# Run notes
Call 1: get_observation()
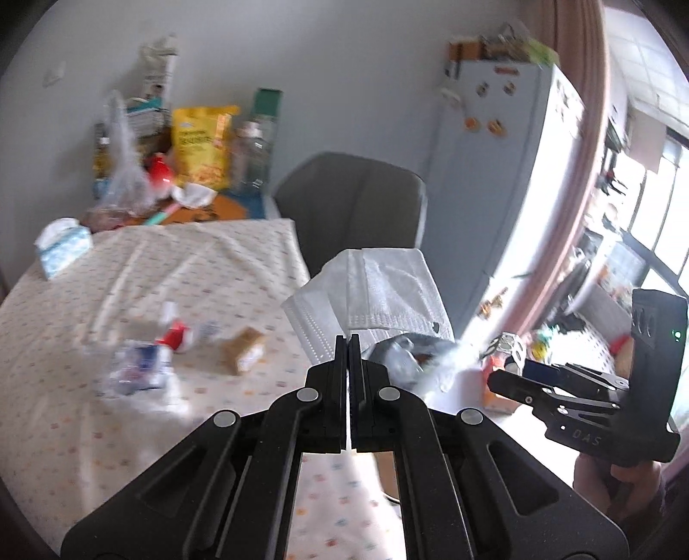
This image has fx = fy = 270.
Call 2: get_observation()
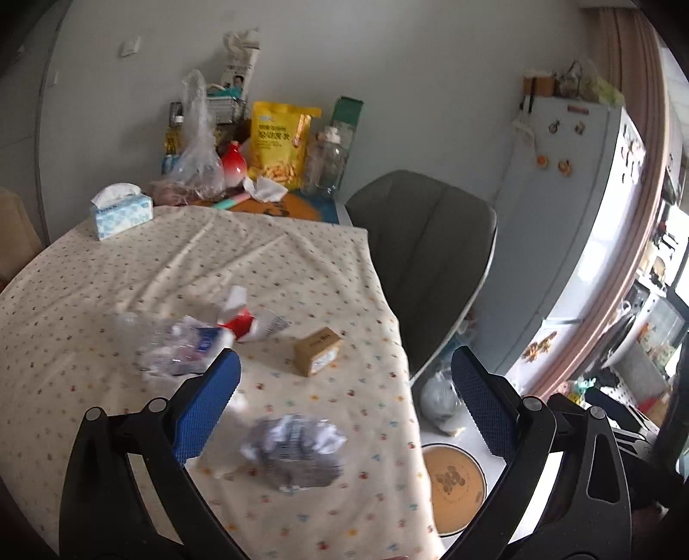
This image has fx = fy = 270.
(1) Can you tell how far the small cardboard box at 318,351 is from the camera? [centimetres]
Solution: 24.7 centimetres or so.
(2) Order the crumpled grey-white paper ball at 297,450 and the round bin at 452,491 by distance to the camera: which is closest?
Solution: The crumpled grey-white paper ball, by the look of it.
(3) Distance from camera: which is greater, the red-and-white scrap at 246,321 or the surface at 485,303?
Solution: I'd go with the surface at 485,303.
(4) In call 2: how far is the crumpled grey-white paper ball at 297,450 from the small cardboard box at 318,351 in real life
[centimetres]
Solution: About 11.0 centimetres apart.
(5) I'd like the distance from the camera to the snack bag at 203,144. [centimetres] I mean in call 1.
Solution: Its depth is about 64.1 centimetres.
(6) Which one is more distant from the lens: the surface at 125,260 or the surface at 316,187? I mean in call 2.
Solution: the surface at 316,187
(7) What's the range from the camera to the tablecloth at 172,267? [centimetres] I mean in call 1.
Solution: Depth: 39.3 centimetres.
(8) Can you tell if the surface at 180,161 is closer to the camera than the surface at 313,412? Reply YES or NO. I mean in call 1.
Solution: NO
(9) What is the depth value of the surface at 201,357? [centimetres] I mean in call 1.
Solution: Around 26.7 centimetres.
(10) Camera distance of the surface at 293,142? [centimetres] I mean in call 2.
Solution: Close to 73.0 centimetres.
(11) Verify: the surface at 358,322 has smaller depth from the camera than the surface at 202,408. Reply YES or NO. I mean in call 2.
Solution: NO
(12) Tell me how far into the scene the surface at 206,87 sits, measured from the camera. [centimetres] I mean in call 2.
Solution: Its depth is about 67.1 centimetres.
